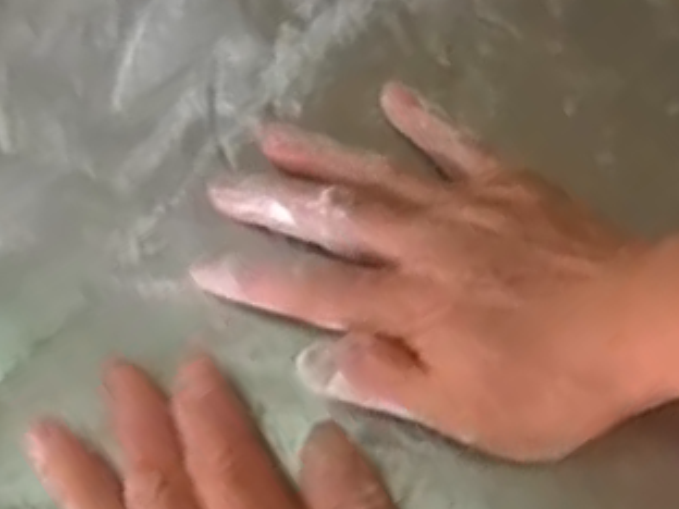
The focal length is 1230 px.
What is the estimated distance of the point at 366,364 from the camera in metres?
0.417

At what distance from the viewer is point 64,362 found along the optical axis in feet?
1.561

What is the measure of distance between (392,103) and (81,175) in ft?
0.417

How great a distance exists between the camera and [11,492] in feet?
1.529

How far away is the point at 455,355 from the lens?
40.9 cm

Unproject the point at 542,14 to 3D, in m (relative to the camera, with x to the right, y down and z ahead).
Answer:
(0.084, -0.099, 0.499)

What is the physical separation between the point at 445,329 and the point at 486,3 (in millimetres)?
159

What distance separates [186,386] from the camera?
437 millimetres

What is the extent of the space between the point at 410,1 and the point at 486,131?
2.58 inches

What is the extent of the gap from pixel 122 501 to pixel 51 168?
14.3 centimetres

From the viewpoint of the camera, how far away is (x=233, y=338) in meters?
0.475

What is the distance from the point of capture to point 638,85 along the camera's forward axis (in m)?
0.482

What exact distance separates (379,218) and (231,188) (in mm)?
64

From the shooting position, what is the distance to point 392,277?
1.413ft

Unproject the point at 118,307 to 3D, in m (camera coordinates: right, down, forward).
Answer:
(-0.083, 0.020, 0.479)

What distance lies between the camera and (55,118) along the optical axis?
19.92 inches

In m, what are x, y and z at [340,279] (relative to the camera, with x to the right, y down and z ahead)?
(0.001, 0.009, 0.433)

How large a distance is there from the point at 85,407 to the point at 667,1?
283 mm
